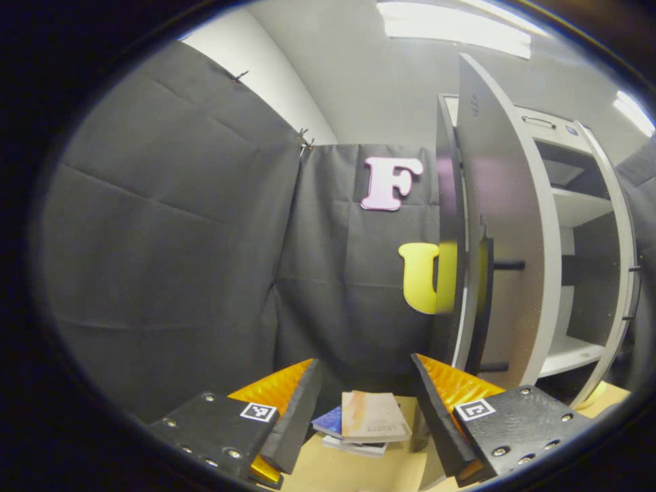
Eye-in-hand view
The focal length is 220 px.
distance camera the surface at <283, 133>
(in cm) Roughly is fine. 100 cm
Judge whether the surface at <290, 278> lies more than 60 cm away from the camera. yes
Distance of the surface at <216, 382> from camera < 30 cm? no
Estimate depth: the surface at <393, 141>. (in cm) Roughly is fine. 274 cm
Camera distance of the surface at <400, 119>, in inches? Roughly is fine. 86 in
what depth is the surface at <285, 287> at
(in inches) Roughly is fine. 37 in
